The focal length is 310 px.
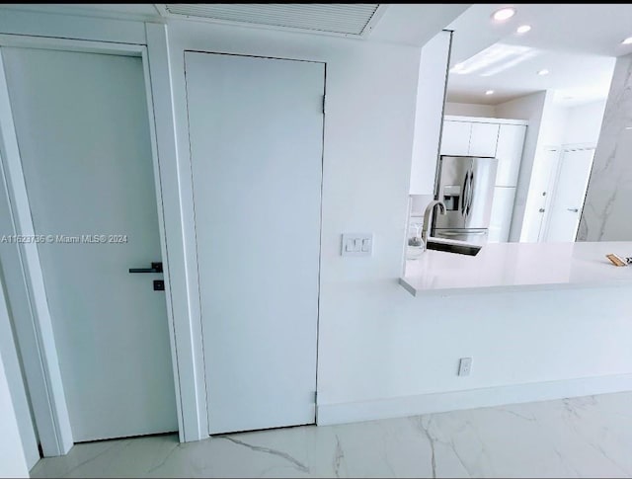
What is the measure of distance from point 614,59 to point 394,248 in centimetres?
304

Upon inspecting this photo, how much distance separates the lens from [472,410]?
1953mm

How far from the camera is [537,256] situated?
6.84ft

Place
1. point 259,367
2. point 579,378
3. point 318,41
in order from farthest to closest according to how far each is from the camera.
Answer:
1. point 579,378
2. point 259,367
3. point 318,41

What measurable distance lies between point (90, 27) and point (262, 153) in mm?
803

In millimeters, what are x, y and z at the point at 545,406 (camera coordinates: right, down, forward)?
(1495, 1087, 2010)

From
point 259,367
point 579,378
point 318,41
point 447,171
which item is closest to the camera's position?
point 318,41

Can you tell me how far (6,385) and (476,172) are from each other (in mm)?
4575

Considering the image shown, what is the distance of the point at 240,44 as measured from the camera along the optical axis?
4.30 ft

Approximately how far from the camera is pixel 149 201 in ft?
4.78

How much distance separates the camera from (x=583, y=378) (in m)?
2.08

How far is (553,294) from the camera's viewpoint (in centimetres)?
190

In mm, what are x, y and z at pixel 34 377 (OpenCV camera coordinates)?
(-1351, 662, 1479)

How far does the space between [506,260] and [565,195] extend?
12.9 feet

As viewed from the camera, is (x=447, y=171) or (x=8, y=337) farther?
(x=447, y=171)

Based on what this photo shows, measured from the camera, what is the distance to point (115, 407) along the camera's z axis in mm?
1646

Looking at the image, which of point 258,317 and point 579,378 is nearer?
point 258,317

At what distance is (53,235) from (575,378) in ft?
10.4

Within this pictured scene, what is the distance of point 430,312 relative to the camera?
1.77 metres

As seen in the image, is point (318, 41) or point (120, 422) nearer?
point (318, 41)

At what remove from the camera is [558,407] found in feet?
6.57

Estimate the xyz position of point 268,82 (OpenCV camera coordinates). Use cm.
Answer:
(-21, -69, 137)

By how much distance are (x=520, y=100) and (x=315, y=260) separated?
4.52m
